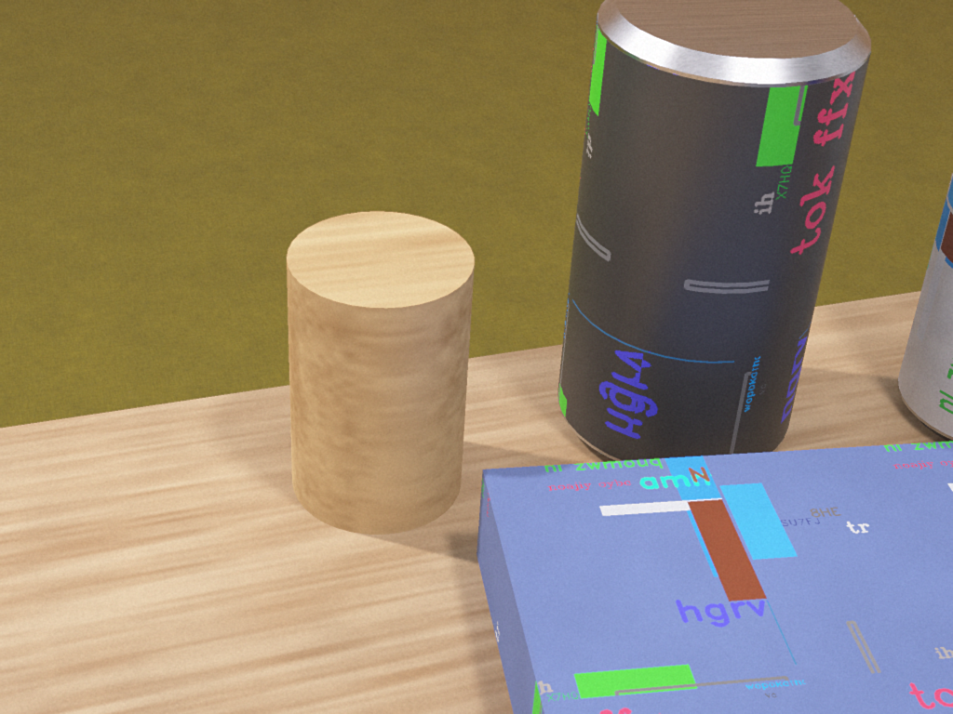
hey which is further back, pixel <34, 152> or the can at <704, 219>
Pixel <34, 152>, I'd say.
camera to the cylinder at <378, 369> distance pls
Roughly 342 mm from the viewpoint.
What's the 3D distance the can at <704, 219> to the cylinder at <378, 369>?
About 85 mm.
